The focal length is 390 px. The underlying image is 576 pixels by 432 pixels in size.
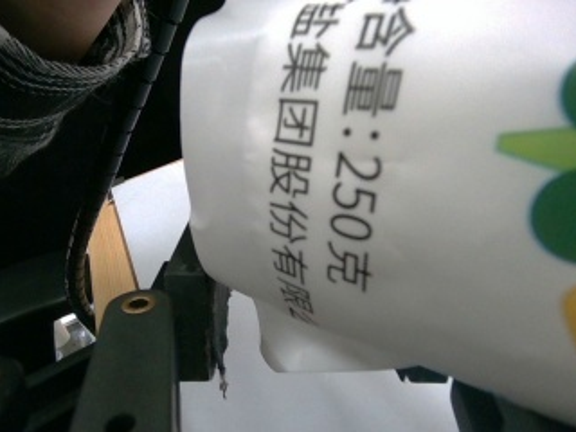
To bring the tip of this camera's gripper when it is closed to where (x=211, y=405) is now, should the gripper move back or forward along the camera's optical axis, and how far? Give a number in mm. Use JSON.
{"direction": "forward", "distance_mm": 73}

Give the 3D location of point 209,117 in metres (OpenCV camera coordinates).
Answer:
(-0.014, -0.017, 0.066)

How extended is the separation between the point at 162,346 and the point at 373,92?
5.0 centimetres

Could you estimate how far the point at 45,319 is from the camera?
13.55 inches

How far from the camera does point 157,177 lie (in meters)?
0.39

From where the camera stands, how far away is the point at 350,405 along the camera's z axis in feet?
0.58

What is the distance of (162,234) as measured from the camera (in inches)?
12.29

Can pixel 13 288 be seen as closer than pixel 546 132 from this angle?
No

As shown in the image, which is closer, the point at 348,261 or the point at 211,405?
the point at 348,261

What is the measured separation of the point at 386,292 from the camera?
0.194 ft

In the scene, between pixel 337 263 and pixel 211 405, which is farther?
pixel 211 405

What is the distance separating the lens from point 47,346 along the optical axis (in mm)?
362

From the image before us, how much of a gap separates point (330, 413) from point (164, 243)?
18.5 centimetres

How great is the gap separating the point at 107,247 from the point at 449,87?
327 millimetres

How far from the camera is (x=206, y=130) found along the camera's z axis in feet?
0.22

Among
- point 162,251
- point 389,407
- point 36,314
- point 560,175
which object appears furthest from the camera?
point 36,314

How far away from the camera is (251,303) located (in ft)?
0.77

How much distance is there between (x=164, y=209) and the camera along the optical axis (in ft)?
1.13

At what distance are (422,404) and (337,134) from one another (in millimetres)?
160

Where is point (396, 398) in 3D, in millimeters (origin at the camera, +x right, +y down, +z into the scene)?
(48, 82, 178)

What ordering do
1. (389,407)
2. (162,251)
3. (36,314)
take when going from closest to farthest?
(389,407) → (162,251) → (36,314)

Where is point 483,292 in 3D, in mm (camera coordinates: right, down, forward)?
(25, 10, 51)

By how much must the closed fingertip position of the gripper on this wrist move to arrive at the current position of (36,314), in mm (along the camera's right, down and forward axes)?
(-229, 83, 225)

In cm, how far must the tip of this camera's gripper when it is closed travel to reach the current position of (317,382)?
10.6

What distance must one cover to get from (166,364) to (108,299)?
0.806 ft

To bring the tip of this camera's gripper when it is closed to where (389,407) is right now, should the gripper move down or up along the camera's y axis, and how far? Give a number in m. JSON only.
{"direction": "down", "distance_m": 0.078}
